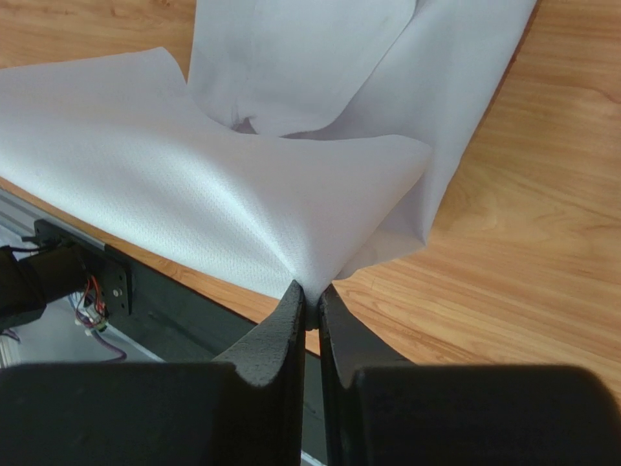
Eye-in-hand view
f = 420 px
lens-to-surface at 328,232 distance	5.8 in
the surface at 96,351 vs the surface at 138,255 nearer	The surface at 138,255
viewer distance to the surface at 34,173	7.2 in
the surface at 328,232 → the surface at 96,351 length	23.0 in
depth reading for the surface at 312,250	5.6 in
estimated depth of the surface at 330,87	11.2 in
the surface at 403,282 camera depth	12.1 in
